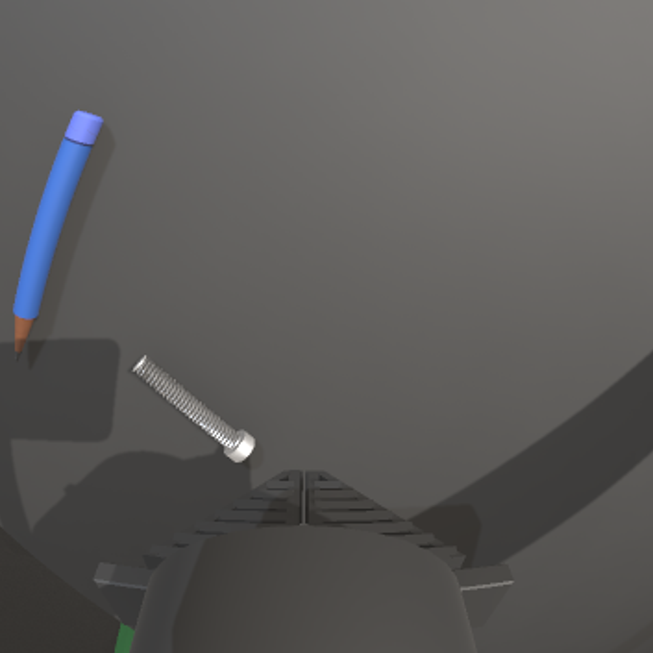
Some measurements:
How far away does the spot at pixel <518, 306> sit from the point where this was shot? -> Its depth is about 15.3 cm.
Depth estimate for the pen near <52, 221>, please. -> The pen near <52, 221> sits about 11.3 cm away.
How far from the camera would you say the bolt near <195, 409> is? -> I'd say 14.7 cm.
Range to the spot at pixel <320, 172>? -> The depth is 12.8 cm.
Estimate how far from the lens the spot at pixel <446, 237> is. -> 14.0 cm from the camera.
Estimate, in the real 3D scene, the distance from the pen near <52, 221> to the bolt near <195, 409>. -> roughly 8.6 cm
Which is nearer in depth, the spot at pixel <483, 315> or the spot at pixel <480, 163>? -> The spot at pixel <480, 163> is in front.
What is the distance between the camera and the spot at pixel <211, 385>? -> Maybe 15.3 cm.
